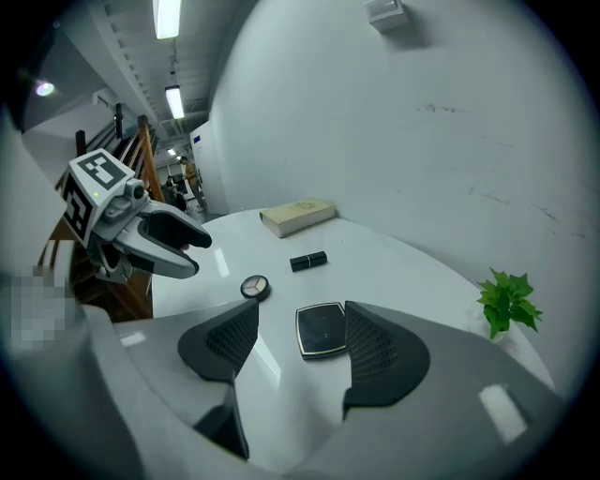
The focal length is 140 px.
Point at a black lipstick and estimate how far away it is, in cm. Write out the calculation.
Pixel: (307, 261)
Endpoints: (290, 266), (326, 257)
Size in the image = sqrt((326 - 290)^2 + (266 - 257)^2) = 37 px
True size: about 7.3 cm
Distance from the camera = focal length * true size / size in the image = 140 * 7.3 / 37 = 27.6 cm
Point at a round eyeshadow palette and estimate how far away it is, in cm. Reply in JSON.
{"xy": [254, 288], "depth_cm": 22.5}
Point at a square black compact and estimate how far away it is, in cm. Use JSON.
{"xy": [322, 330], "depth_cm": 15.2}
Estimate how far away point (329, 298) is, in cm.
21.4
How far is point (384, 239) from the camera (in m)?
0.341
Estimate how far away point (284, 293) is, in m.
0.230
